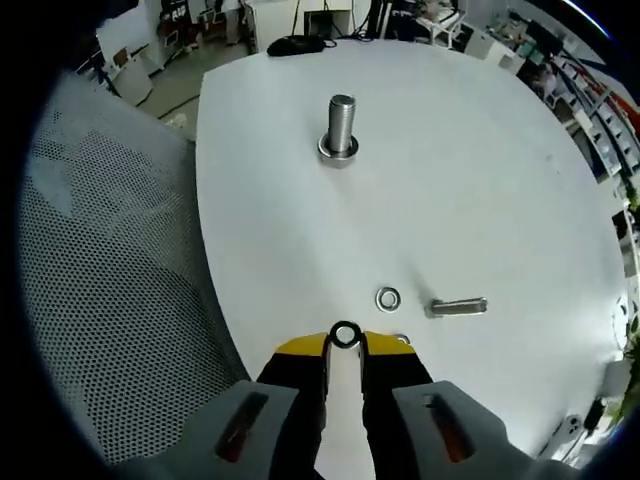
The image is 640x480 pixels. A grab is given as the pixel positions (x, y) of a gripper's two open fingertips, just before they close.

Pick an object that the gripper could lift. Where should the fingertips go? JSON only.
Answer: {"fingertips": [[315, 128], [365, 133]]}

